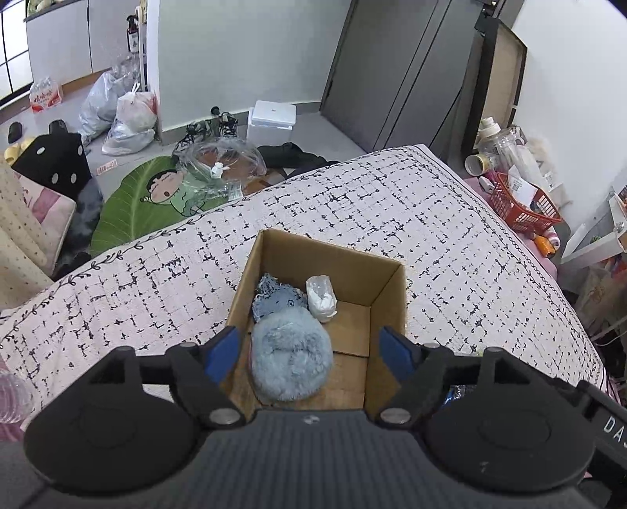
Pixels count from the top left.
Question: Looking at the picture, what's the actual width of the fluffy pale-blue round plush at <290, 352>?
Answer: About 70 mm

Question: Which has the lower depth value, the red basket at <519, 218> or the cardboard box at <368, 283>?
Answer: The cardboard box

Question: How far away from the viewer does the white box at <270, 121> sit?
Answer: About 1099 mm

